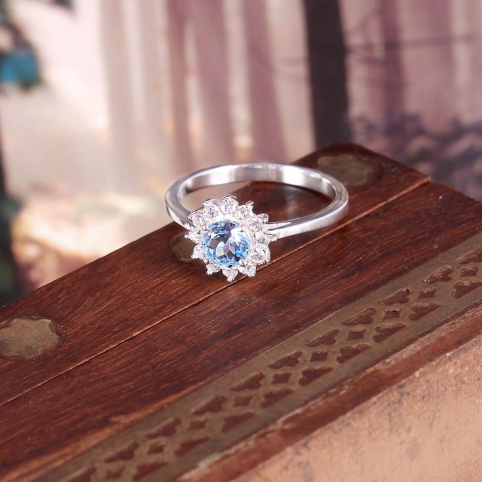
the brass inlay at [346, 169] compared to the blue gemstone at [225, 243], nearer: the blue gemstone
